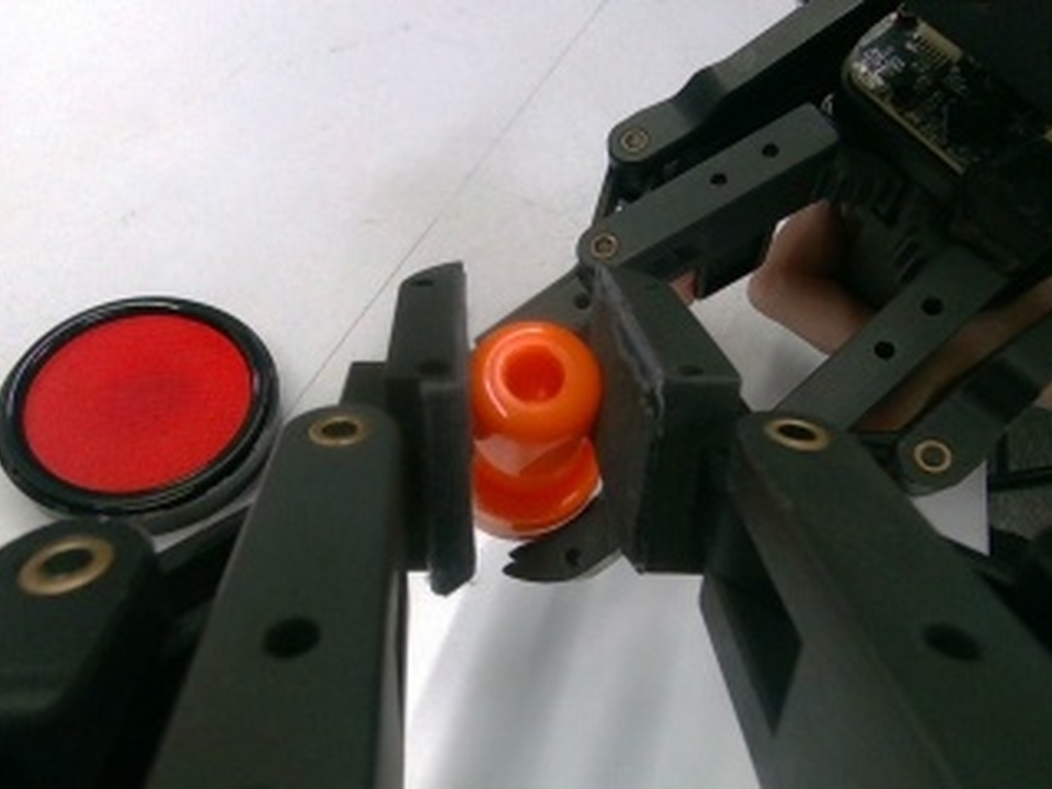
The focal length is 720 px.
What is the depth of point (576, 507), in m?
0.110
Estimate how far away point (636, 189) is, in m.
0.140
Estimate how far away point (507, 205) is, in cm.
26.5
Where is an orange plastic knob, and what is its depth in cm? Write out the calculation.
Location: (534, 373)
Edges: (535, 323), (535, 534)
Span in the image = 534 − 323 = 211 px
True span ≈ 3.2 cm
Distance from the camera = focal length × true span ÷ span in the image = 720 × 3.2 ÷ 211 = 10.9 cm
